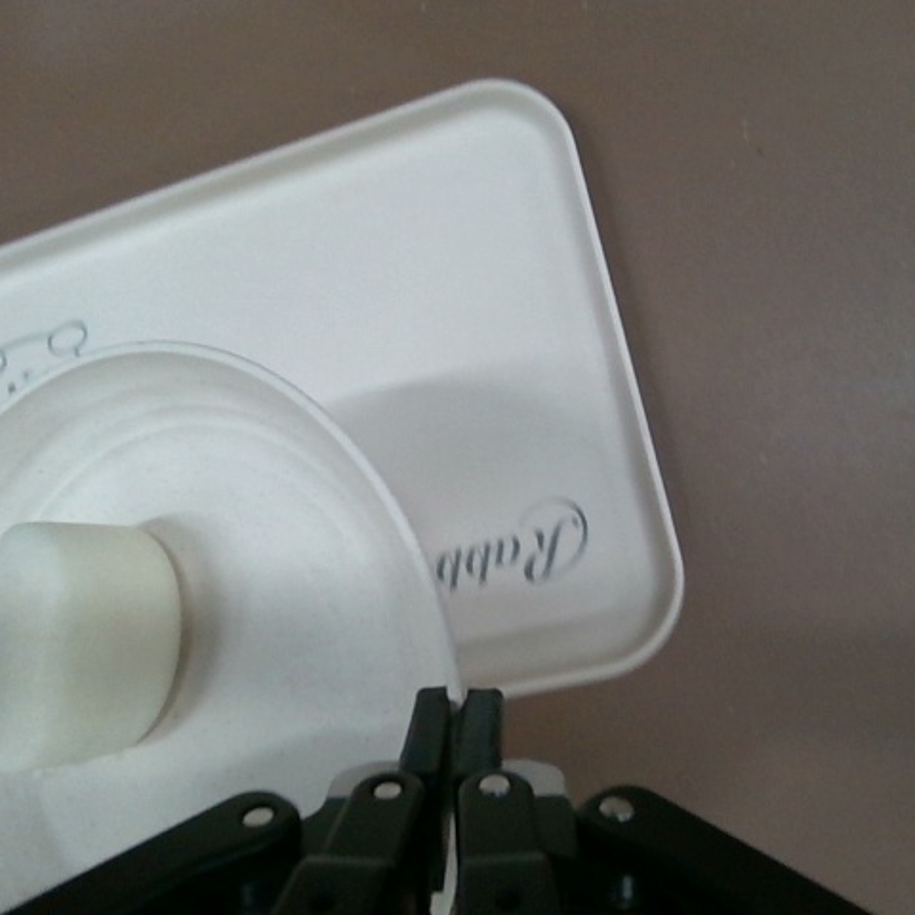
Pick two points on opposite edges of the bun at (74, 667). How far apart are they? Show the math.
Physical size ≈ 5.7 cm
Edges: (70, 762), (82, 524)
Size in the image = √((82 - 70)² + (762 - 524)²) = 238 px
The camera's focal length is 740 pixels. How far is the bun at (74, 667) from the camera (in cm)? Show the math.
Depth = focal length · physical size / size in the image = 740 · 5.7 / 238 = 17.7 cm
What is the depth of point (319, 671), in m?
0.188
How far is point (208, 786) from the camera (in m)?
0.192
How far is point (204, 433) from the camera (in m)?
0.193
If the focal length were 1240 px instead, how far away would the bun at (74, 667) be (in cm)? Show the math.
Depth = focal length · physical size / size in the image = 1240 · 5.7 / 238 = 29.7 cm
